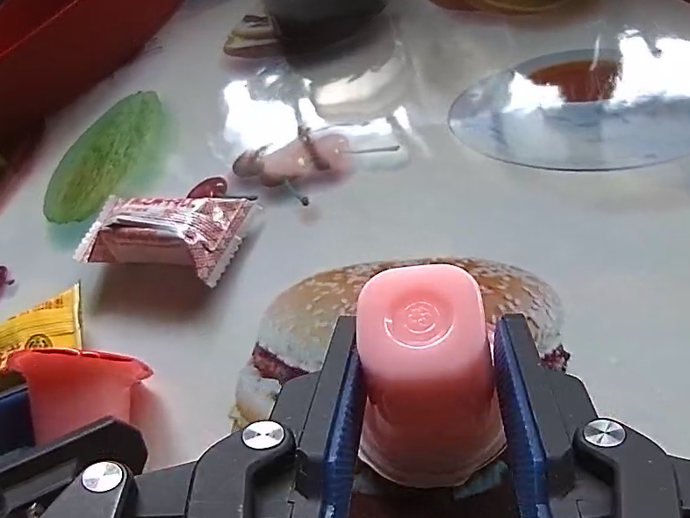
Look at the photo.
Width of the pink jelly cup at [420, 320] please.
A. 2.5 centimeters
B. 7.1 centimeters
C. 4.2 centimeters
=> A. 2.5 centimeters
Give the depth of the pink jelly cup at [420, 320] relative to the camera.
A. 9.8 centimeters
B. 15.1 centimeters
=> A. 9.8 centimeters
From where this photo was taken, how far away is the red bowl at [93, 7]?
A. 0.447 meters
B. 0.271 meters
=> B. 0.271 meters
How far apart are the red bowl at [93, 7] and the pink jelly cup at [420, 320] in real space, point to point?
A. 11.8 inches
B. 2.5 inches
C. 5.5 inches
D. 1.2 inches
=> A. 11.8 inches
